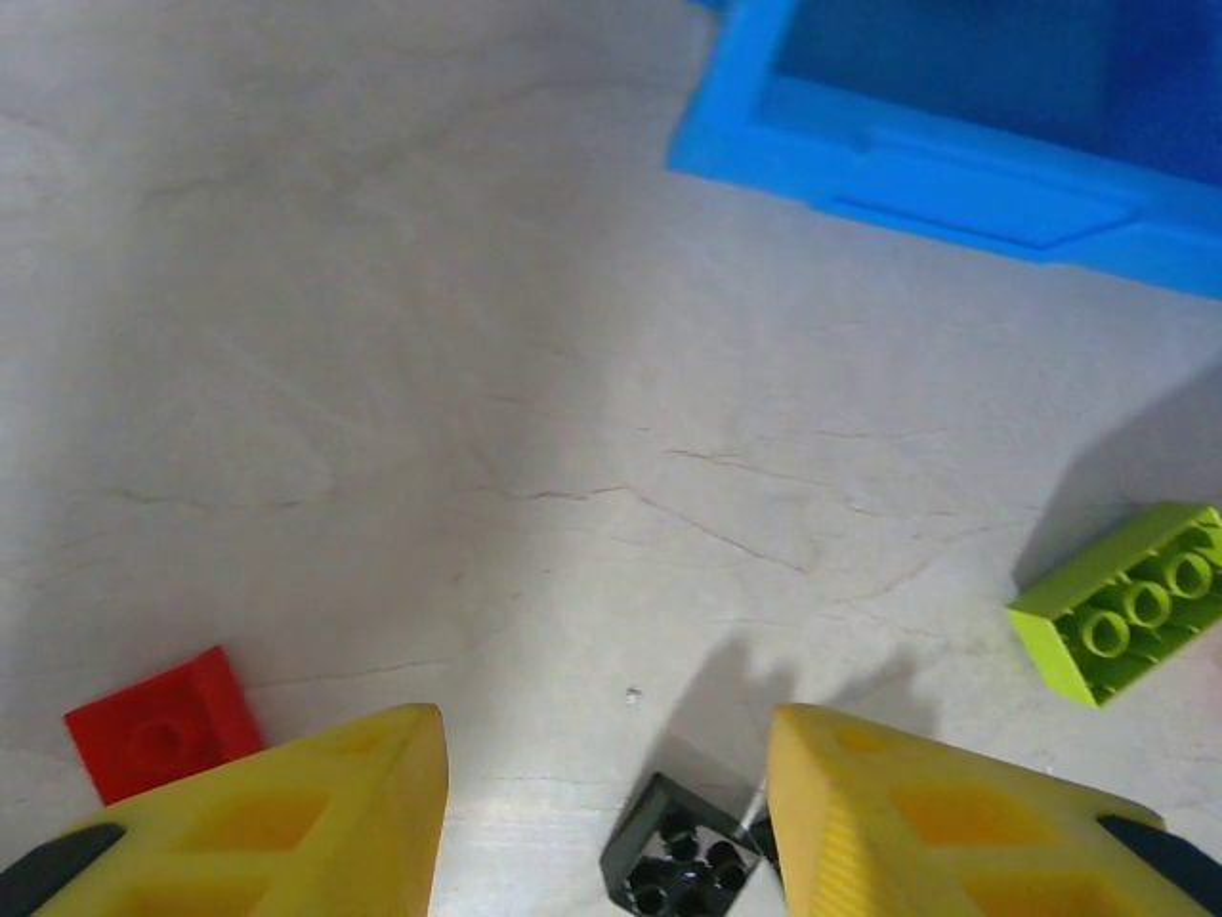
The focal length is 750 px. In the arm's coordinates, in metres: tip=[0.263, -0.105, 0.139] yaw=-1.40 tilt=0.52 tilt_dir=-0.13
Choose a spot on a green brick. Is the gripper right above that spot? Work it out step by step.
Green brick: at (1138, 593)
Where the gripper would land: (529, 602)
Gap right in the picture ~ 0.177 m
Gap up in the picture ~ 0.001 m
Picture right, in the arm's axes = (cos(yaw), sin(yaw)) = (cos(-1.40), sin(-1.40)) = (0.170, -0.985)
Picture up, in the arm's axes = (-sin(yaw), cos(yaw)) = (0.985, 0.170)
Move = gap right * picture right + gap up * picture up = 0.177 * (0.170, -0.985) + 0.001 * (0.985, 0.170) = (0.031, -0.174) m
Goal = tip + move = (0.263, -0.105) + (0.031, -0.174) = (0.294, -0.279) m
Distance to move = sqrt(0.031**2 + (-0.174)**2) = 0.177 m
Lined up (within 0.02 m)? 0.177 >= 0.02, so no
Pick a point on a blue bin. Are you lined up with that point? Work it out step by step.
Blue bin: at (969, 138)
Where the gripper would land: (529, 602)
Gap right in the picture ~ 0.098 m
Gap up in the picture ~ 0.114 m
Picture right, in the arm's axes = (cos(yaw), sin(yaw)) = (cos(-1.40), sin(-1.40)) = (0.170, -0.985)
Picture up, in the arm's axes = (-sin(yaw), cos(yaw)) = (0.985, 0.170)
Move = gap right * picture right + gap up * picture up = 0.098 * (0.170, -0.985) + 0.114 * (0.985, 0.170) = (0.129, -0.077) m
Goal = tip + move = (0.263, -0.105) + (0.129, -0.077) = (0.392, -0.182) m
Distance to move = sqrt(0.129**2 + (-0.077)**2) = 0.150 m
Lined up (within 0.02 m)? 0.150 >= 0.02, so no
